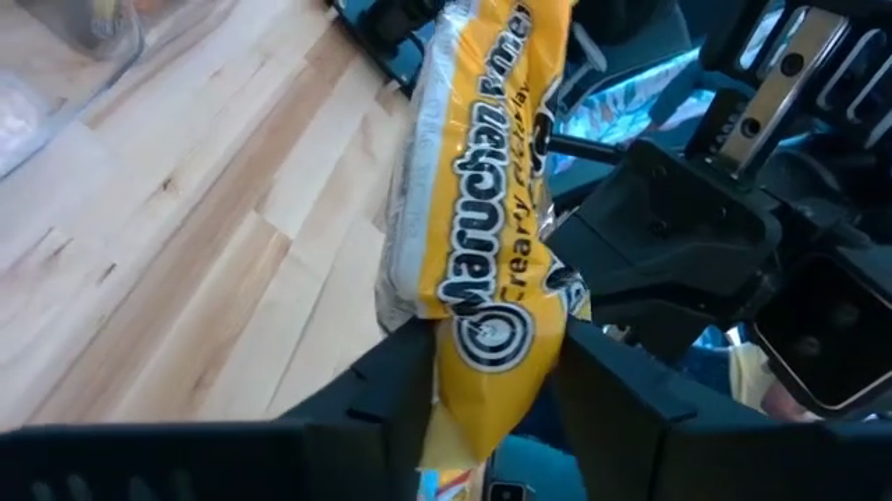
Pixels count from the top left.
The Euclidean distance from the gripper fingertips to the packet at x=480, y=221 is 2.9 centimeters.
